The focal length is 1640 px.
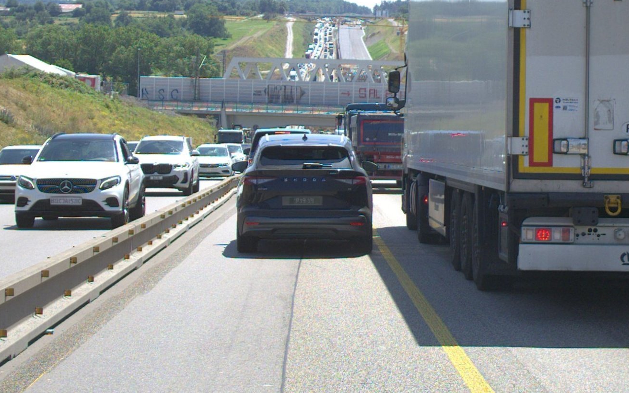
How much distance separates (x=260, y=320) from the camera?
45.8 feet

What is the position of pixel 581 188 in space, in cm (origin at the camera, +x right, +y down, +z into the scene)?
(214, -7, 1311)

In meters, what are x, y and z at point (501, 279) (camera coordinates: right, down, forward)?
(1.77, 0.78, 15.57)

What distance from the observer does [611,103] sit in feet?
42.8

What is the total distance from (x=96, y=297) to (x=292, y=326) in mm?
2167

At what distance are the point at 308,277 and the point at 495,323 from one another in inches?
194

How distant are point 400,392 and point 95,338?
3.45 m

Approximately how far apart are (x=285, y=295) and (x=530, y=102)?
12.8 ft

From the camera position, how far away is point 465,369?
11.0m

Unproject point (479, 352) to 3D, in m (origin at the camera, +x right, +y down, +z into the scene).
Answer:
(1.19, 1.12, 11.94)

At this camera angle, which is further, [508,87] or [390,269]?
[390,269]

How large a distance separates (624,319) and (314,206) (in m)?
7.14

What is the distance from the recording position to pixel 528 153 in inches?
512

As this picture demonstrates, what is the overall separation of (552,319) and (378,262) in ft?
22.2

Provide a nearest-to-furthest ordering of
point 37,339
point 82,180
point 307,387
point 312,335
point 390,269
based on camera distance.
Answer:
point 307,387 → point 37,339 → point 312,335 → point 390,269 → point 82,180

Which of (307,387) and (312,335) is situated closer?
(307,387)

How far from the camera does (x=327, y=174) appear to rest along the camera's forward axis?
20.8m

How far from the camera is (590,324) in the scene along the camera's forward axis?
13.8 meters

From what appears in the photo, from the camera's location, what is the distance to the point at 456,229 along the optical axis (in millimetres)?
20765

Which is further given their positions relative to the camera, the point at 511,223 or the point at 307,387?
the point at 511,223

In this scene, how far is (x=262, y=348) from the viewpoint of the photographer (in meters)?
12.0

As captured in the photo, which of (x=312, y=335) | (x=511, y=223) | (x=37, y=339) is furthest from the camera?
(x=511, y=223)

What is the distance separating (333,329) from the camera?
13.2 m
